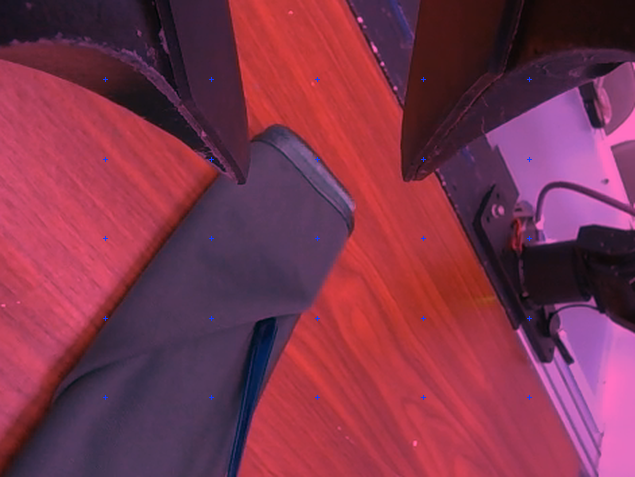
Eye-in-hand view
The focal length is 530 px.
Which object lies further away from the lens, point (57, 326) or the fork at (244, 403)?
the fork at (244, 403)
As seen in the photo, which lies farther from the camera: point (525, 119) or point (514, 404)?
point (525, 119)
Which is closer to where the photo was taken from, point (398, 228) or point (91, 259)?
point (91, 259)
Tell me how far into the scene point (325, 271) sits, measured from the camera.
around 30.5 cm
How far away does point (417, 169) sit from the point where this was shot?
around 13.0 cm
